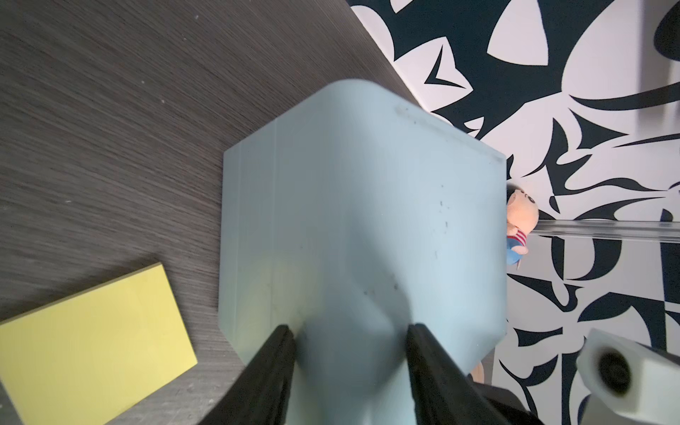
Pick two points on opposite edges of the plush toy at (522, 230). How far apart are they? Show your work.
True size ≈ 14.5 cm
Opposite edges: (522, 256), (523, 190)
Apparent size = √((523 − 522)² + (256 − 190)²) = 66 px
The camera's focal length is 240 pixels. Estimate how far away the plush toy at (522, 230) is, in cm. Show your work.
Distance = focal length × true size ÷ apparent size = 240 × 14.5 ÷ 66 = 52.7 cm
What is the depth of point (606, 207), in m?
0.576
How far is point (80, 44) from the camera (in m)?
0.149
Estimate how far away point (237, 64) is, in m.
0.211
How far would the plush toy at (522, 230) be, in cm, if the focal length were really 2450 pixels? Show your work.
Distance = focal length × true size ÷ apparent size = 2450 × 14.5 ÷ 66 = 538.3 cm
